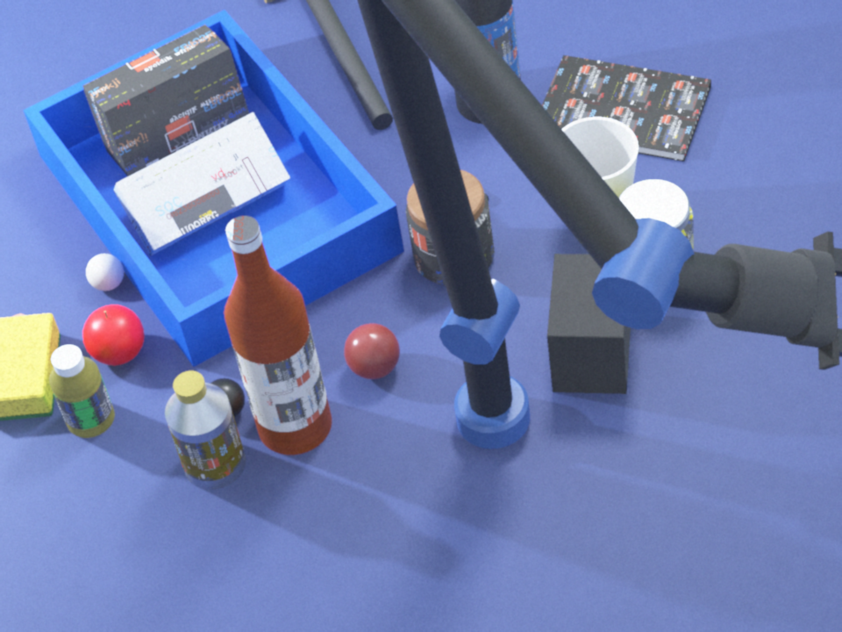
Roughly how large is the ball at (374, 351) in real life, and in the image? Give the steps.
Physical span ≈ 5.6 cm
Edge pixels: (344, 351), (399, 351)
Span in pixels = 399 - 344 = 55 px
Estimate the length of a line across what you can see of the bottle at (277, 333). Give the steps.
Physical span ≈ 7.5 cm
Edge pixels: (232, 346), (309, 324)
Span in pixels = sqrt((309 - 232)^2 + (346 - 324)^2) = 80 px
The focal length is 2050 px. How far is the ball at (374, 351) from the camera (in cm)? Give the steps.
Distance = focal length * physical span / span in pixels = 2050 * 5.6 / 55 = 208.7 cm
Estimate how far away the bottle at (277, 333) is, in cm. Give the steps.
Distance = focal length * physical span / span in pixels = 2050 * 7.5 / 80 = 192.2 cm
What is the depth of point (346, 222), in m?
2.138
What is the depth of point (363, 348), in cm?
205.9
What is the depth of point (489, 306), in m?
1.890
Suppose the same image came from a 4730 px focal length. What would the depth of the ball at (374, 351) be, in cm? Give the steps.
Distance = focal length * physical span / span in pixels = 4730 * 5.6 / 55 = 481.6 cm
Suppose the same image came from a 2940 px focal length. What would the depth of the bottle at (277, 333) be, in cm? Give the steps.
Distance = focal length * physical span / span in pixels = 2940 * 7.5 / 80 = 275.6 cm
